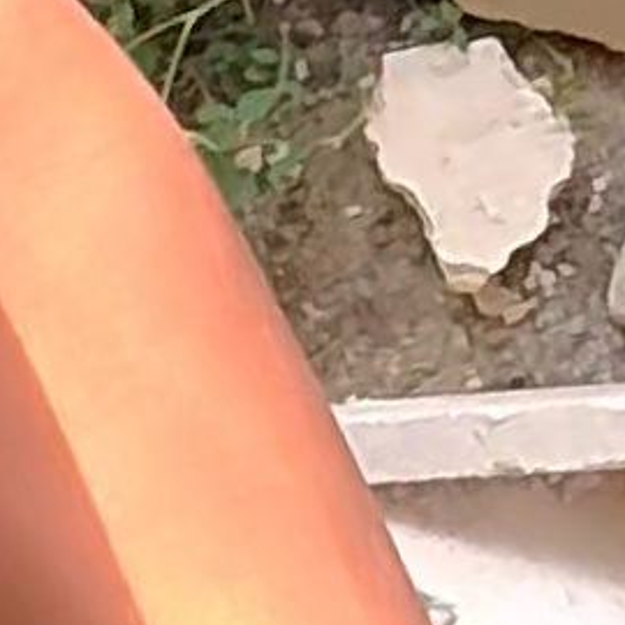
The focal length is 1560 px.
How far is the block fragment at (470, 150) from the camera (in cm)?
60.2
